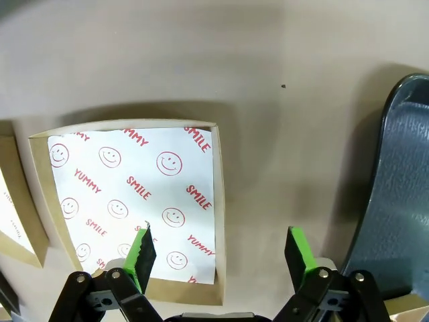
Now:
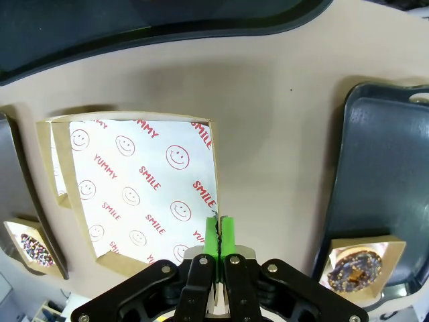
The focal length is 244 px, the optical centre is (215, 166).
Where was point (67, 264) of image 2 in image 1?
[18, 298]
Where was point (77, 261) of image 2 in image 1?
[25, 298]
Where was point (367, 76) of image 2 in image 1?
[412, 66]
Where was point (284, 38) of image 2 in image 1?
out of view
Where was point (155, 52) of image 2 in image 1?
[57, 34]
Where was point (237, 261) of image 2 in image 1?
on the gripper
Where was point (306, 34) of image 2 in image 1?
out of view
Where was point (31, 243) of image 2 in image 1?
out of view
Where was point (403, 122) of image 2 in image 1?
out of view
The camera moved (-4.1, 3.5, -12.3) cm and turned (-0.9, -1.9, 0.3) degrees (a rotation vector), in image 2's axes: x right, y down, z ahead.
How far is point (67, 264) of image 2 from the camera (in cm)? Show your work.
Match in image 1: (18, 298)
Lens distortion: too large to triangulate
Depth ≈ 45.4 cm
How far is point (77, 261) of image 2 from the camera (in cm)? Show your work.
Match in image 1: (25, 298)
Lens distortion: too large to triangulate
Depth ≈ 43.8 cm
